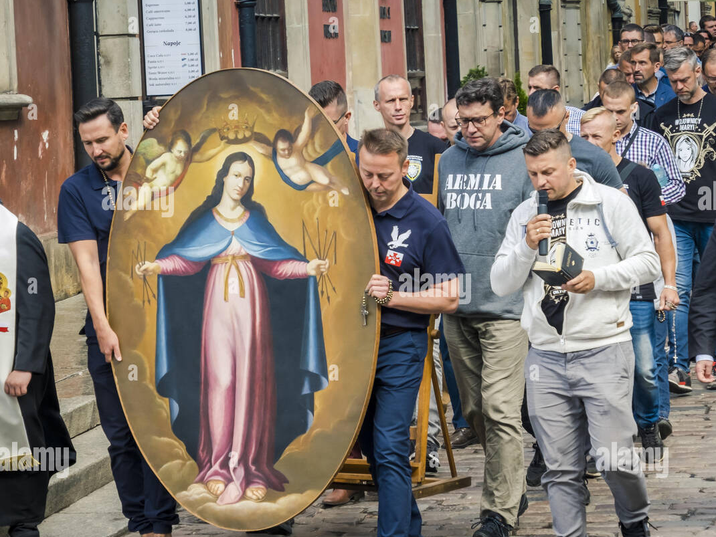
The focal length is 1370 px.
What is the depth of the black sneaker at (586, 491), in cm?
702.3
